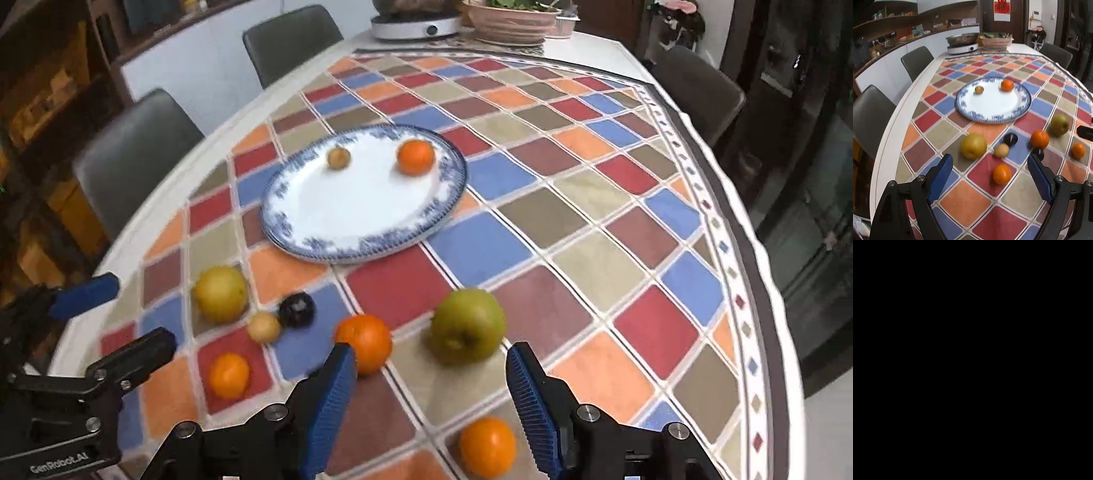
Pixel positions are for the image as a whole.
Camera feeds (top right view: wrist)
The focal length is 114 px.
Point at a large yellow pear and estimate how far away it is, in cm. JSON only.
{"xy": [974, 146], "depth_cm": 18.6}
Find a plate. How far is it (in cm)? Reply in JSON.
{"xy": [993, 118], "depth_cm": 26.7}
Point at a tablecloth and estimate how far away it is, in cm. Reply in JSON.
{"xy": [972, 201], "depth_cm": 16.2}
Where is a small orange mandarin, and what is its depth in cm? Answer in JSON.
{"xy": [1001, 174], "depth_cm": 17.0}
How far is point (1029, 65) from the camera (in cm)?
52.1
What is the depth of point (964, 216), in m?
0.143
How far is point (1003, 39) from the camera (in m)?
0.611
